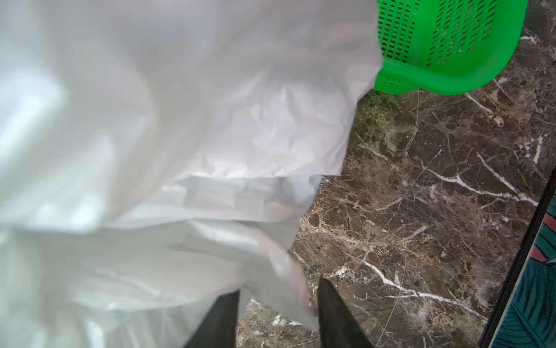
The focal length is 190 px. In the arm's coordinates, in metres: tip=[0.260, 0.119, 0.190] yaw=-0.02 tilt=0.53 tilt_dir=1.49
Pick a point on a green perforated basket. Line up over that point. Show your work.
Green perforated basket: at (448, 42)
Going straight down, the gripper lands at: (271, 225)
Error right in the image ≈ 0.222 m
Error up in the image ≈ 0.222 m
Image right, in the arm's axes = (cos(yaw), sin(yaw)) = (cos(-0.02), sin(-0.02)) = (1.000, -0.020)
Image up, in the arm's axes = (-sin(yaw), cos(yaw)) = (0.020, 1.000)
Move = error right × image right + error up × image up = 0.222 × (1.000, -0.020) + 0.222 × (0.020, 1.000) = (0.226, 0.218) m
Goal = tip + move = (0.260, 0.119) + (0.226, 0.218) = (0.486, 0.337) m
Distance to move = √(0.226² + 0.218²) = 0.314 m
Lined up before the move (within 0.02 m)? 0.314 ≥ 0.02, so no
